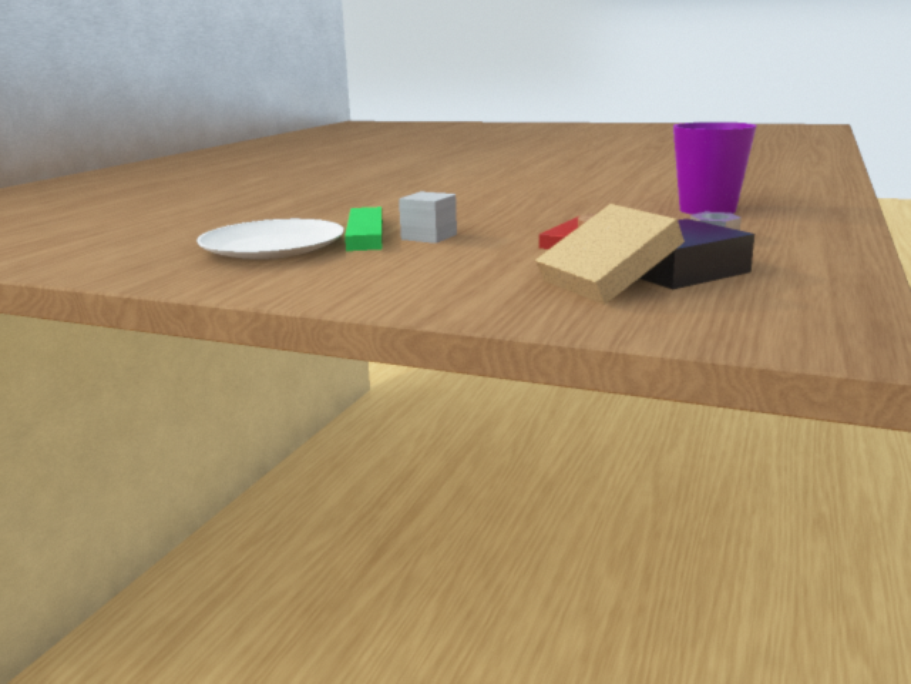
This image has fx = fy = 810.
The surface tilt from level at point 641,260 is 90°.
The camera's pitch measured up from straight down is 70°.
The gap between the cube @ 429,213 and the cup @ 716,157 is 10 inches.
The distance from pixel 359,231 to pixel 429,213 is 3 inches.
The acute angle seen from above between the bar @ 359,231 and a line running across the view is 85°.
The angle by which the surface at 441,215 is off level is 90°.
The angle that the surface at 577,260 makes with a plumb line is 64°.
